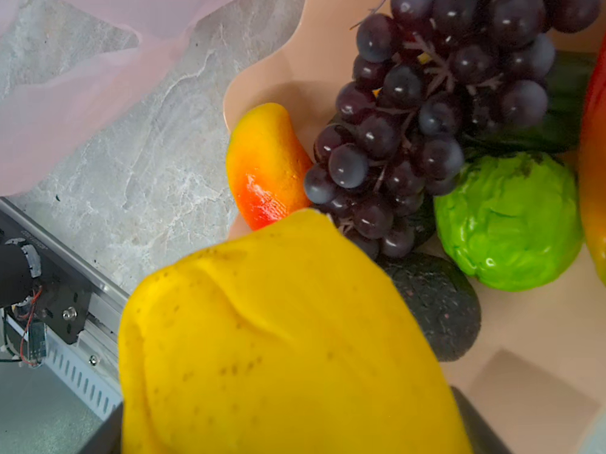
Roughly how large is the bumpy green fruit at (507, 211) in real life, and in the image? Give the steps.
Real span ≈ 6.0 cm
Opposite edges: (499, 157), (519, 291)
Span in the image = √((519 - 499)² + (291 - 157)²) = 135 px
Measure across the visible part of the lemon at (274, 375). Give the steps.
Real span ≈ 5.8 cm
Opposite edges: (120, 375), (443, 375)
Span in the image = 443 - 120 = 323 px
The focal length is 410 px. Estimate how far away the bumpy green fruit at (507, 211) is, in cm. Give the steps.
Depth = focal length · real span / span in the image = 410 · 6.0 / 135 = 18.2 cm
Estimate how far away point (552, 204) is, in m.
0.172
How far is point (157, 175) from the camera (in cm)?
37.1
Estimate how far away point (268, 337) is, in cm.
6.7
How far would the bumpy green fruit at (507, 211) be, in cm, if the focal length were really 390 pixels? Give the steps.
Depth = focal length · real span / span in the image = 390 · 6.0 / 135 = 17.3 cm
